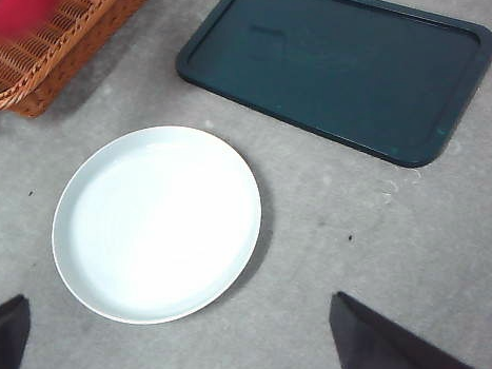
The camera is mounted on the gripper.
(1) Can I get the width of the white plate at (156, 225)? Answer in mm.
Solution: 183 millimeters
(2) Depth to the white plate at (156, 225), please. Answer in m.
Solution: 0.419 meters
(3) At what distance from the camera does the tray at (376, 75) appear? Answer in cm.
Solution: 43.5 centimeters
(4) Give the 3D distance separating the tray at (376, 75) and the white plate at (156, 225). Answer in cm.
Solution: 24.2 centimeters
